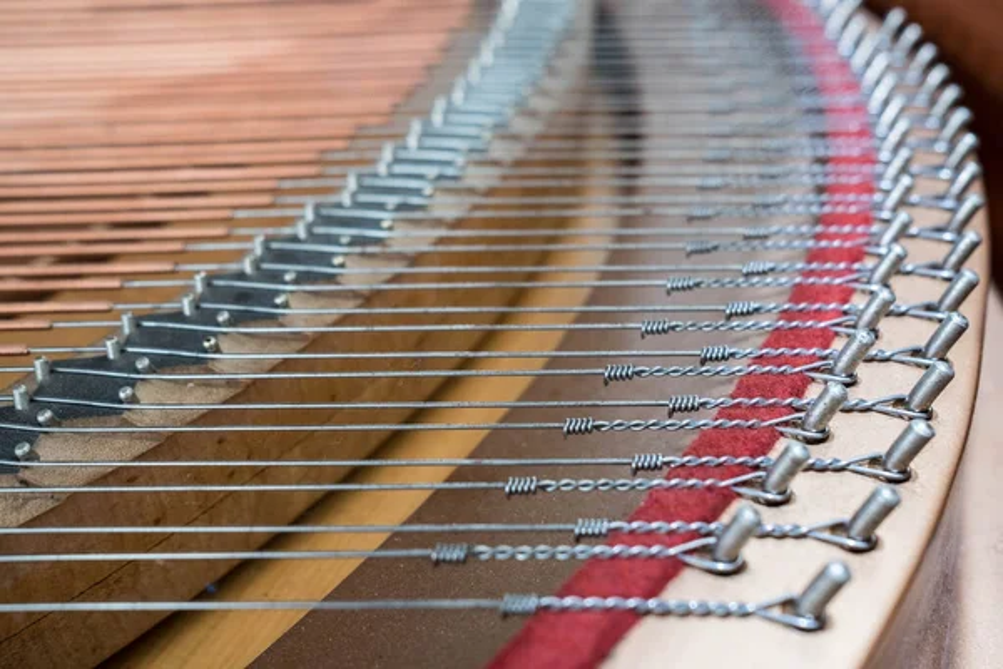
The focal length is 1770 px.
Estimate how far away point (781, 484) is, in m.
0.32
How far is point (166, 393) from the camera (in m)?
0.40
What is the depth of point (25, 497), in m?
0.36
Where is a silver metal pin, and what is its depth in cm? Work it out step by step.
Position in the image: (736, 534)
Edge pixels: (719, 561), (753, 507)
Size in pixels = √((753 - 719)² + (561 - 507)²) = 64 px
Actual size ≈ 1.1 cm
Distance = focal length × actual size / size in pixels = 1770 × 1.1 / 64 = 30.4 cm
